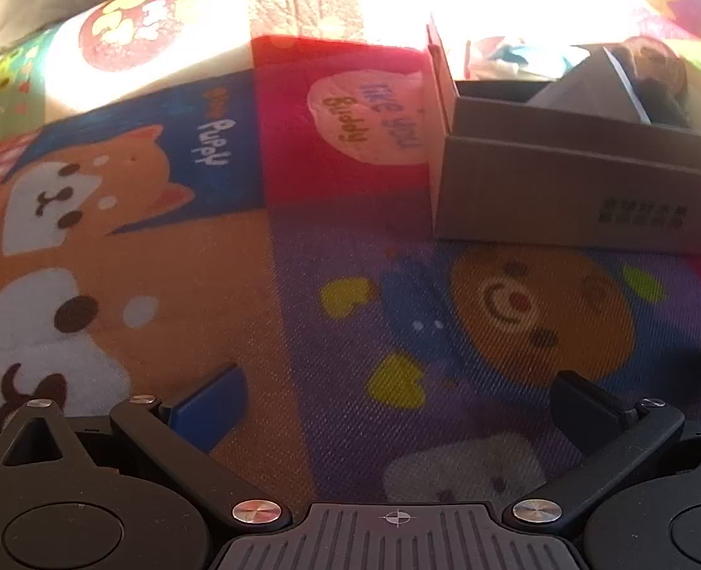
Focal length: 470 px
Operator: how far away is the spot at x=258, y=257 from the spot at x=93, y=291
(Unit: inches)
Robot: 3.2 inches
Operator: What's the range from the camera to the spot at x=93, y=291 (inches)?
Robot: 7.7 inches
Operator: Tell me which of the spot at x=422, y=111 and the spot at x=258, y=257 sits nearer to the lens.
Robot: the spot at x=258, y=257
Operator: The spot at x=232, y=109 — depth (inches)?
Robot: 12.8 inches
